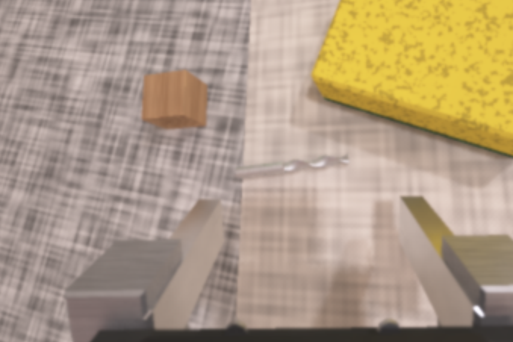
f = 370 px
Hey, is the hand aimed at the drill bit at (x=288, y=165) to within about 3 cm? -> yes
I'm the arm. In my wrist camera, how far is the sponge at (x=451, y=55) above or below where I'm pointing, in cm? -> up: 7.0
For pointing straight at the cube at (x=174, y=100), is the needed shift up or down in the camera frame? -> up
